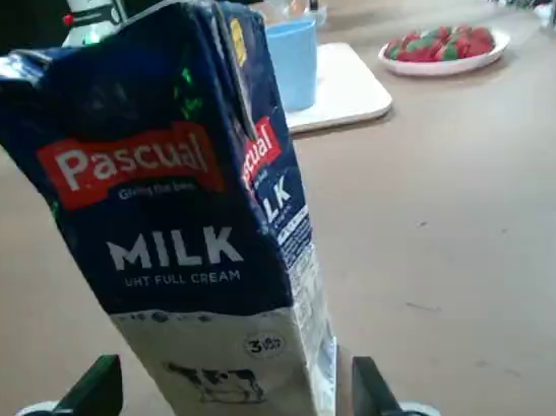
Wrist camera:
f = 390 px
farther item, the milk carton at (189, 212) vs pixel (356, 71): Pixel (356, 71)
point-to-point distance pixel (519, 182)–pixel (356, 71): 0.348 metres
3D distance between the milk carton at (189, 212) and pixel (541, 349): 0.212 metres
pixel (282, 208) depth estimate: 0.145 metres
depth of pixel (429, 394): 0.206 metres
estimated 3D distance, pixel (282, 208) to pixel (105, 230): 0.061 metres
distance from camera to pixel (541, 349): 0.216 metres
